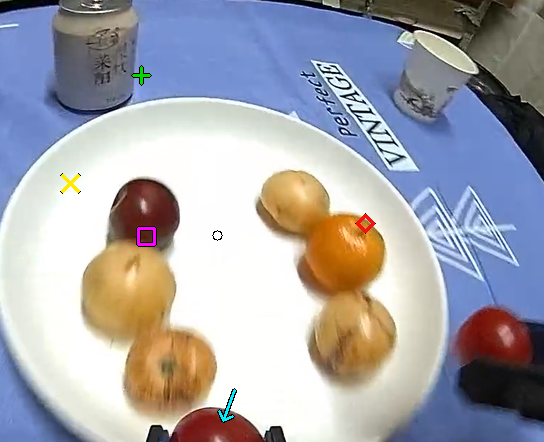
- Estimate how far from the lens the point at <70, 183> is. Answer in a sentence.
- It's roughly 24.8 cm from the lens.
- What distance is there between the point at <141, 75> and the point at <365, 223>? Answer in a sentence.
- It's about 24.6 cm.
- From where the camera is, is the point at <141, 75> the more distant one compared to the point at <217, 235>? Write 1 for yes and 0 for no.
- 1
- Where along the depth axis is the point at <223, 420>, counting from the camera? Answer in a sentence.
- It's roughly 10.4 cm from the lens.
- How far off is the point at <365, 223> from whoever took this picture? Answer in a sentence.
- I'd estimate 25.3 cm.
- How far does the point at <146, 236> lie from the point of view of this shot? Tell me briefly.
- About 22.6 cm.
